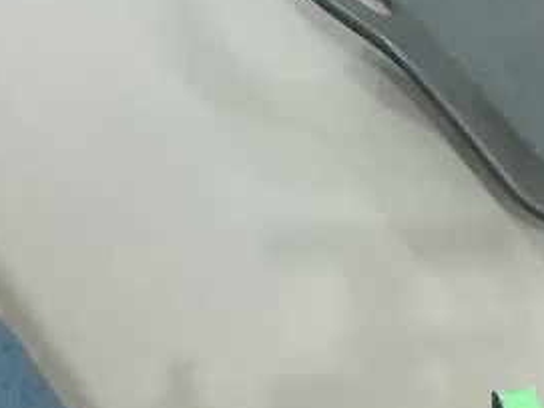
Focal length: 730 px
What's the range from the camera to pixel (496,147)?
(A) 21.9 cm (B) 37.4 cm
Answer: (A) 21.9 cm
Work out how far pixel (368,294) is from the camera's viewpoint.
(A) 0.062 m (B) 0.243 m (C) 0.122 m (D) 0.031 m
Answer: (B) 0.243 m
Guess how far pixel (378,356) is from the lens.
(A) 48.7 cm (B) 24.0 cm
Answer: (B) 24.0 cm
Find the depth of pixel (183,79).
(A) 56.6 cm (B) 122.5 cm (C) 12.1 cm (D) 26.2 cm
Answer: (D) 26.2 cm
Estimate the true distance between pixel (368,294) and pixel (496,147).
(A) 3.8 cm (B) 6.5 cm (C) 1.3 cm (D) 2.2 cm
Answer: (B) 6.5 cm
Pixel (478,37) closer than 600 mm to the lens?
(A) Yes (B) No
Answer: (A) Yes
